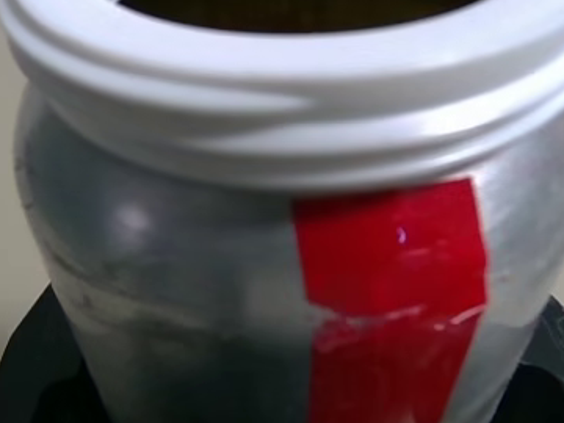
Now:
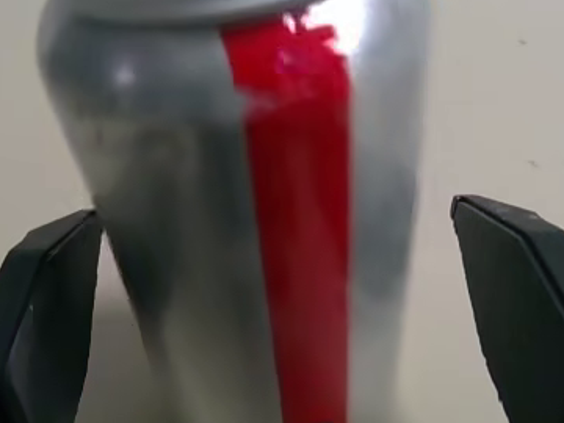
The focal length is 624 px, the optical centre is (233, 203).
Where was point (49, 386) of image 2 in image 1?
on the gripper
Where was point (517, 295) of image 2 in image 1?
on the gripper
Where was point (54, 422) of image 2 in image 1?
on the gripper
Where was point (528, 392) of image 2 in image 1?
on the gripper
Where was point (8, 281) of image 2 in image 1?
on the gripper
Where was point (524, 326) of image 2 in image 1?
on the gripper
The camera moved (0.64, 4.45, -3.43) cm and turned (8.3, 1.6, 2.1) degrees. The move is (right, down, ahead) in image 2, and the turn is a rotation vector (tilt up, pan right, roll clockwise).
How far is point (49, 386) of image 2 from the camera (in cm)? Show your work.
In image 1: it moves with the camera, so can't triangulate
Depth by eye ~ 9.2 cm
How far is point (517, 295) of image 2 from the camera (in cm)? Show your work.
In image 1: it moves with the camera, so can't triangulate
Depth by eye ~ 9.6 cm
